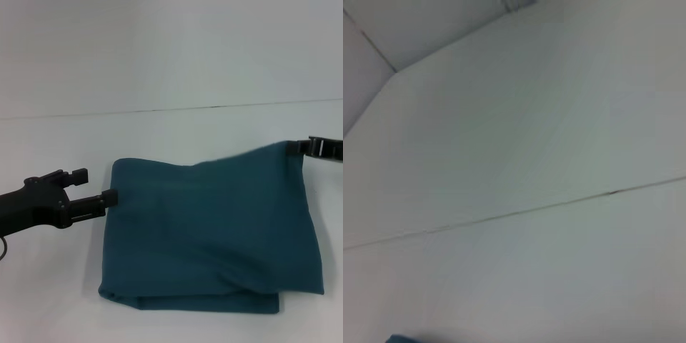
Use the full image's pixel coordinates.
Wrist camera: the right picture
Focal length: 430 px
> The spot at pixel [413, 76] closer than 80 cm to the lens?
nope
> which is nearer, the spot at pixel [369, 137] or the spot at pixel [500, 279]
Depth-wise, of the spot at pixel [369, 137] and the spot at pixel [500, 279], the nearer is the spot at pixel [500, 279].
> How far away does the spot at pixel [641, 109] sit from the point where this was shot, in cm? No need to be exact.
The z-distance from the camera to the spot at pixel [641, 109] is 44 cm.
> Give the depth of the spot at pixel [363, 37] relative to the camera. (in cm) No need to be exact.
Relative to the camera, the spot at pixel [363, 37] sits at a depth of 109 cm.
